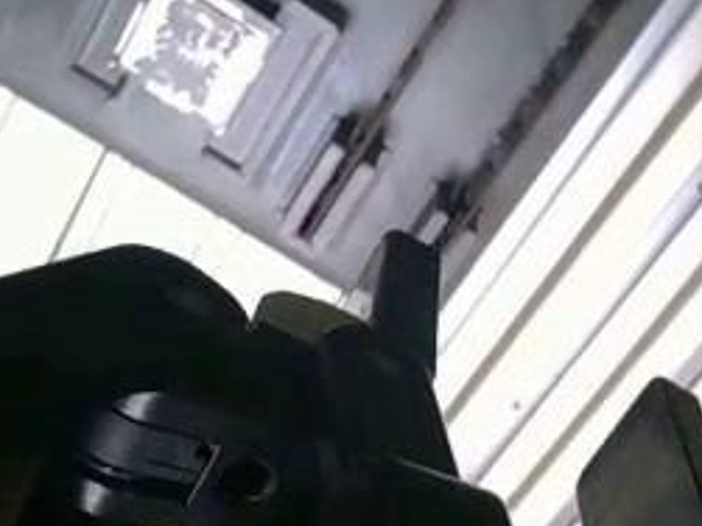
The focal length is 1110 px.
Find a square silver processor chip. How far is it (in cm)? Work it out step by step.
Pixel: (197, 43)
Edge pixels: (135, 10), (253, 84)
Apparent size = sqrt((253 - 135)^2 + (84 - 10)^2) = 139 px
Real size ≈ 3.8 cm
Distance = focal length * real size / apparent size = 1110 * 3.8 / 139 = 30.3 cm
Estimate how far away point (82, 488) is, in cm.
9.9
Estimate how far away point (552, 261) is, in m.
0.36
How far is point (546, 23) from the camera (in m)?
0.32
